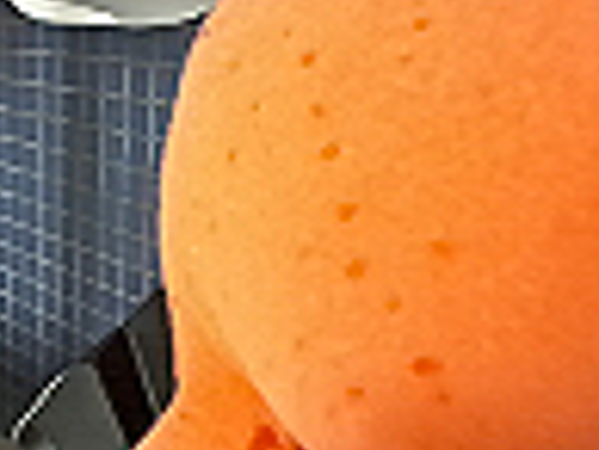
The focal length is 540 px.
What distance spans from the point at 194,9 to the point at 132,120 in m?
0.197

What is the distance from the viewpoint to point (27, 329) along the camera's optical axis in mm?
1005

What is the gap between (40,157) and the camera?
89.1 cm

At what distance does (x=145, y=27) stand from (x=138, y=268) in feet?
1.149

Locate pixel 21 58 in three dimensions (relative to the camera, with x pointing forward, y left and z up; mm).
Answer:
(868, 465, 279)

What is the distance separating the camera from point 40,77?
0.852 m

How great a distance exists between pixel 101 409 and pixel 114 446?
3.5cm

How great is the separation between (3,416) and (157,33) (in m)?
0.891

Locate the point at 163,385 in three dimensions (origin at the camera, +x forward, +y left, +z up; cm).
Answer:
(49.4, 12.6, -14.9)

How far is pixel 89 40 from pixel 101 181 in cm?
21.3

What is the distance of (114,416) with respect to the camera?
47.6 cm

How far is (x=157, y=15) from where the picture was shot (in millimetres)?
641

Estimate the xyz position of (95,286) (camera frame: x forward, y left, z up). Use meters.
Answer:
(0.874, 0.338, -0.103)

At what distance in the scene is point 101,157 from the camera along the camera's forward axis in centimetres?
81.2

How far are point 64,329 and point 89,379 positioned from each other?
511 millimetres

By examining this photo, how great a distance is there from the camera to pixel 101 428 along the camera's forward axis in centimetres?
48.7

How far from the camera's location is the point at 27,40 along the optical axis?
852mm

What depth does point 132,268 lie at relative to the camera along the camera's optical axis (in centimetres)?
82.1
